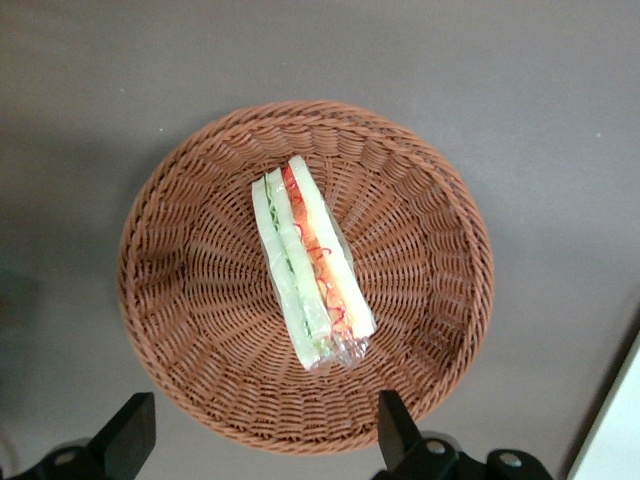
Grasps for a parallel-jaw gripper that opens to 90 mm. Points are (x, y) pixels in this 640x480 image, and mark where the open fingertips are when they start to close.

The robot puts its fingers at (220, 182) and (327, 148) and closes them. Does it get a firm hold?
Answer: No

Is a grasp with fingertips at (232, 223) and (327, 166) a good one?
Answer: No

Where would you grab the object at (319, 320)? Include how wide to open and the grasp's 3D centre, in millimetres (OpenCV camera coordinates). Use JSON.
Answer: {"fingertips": [[269, 324], [375, 271]], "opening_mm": 77, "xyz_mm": [-1, 34, 248]}

